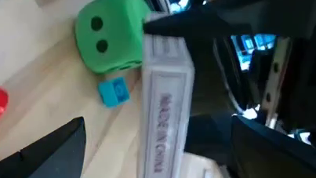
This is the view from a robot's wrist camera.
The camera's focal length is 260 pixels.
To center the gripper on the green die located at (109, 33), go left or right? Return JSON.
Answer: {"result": "left"}
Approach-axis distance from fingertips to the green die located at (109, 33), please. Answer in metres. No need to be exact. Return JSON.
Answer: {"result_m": 0.20}
